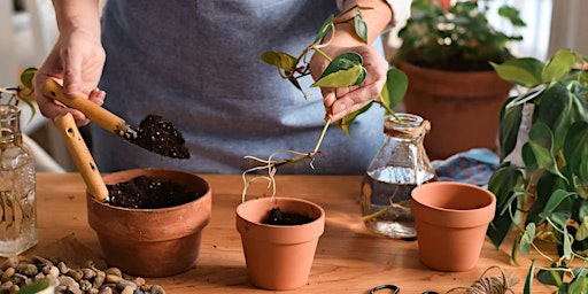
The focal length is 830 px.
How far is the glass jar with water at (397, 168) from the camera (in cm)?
122.1
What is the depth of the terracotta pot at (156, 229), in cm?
104.6
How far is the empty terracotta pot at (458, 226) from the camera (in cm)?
109.3
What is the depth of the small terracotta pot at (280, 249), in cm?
101.5
